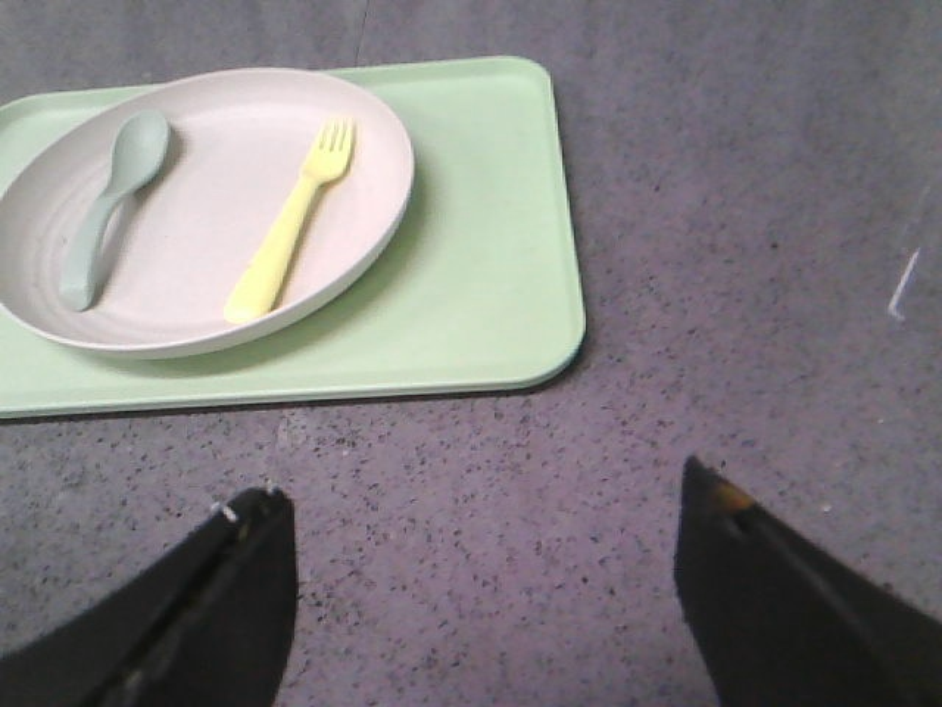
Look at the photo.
side shift to align with the off-white plate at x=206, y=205 - Left 0.15 metres.
closer_to_gripper the light-green tray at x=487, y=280 or the pale-yellow fork - The light-green tray.
end effector tip to the grey-green spoon distance - 0.36 metres.
